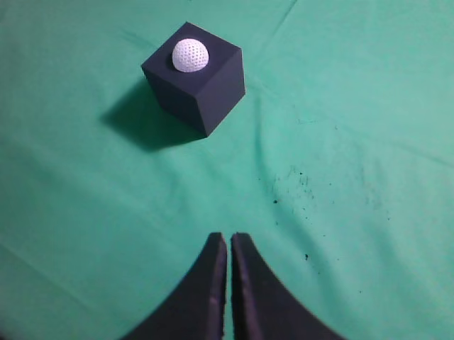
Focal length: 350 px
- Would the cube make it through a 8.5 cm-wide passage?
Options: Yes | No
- No
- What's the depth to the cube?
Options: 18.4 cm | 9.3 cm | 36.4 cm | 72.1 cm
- 36.4 cm
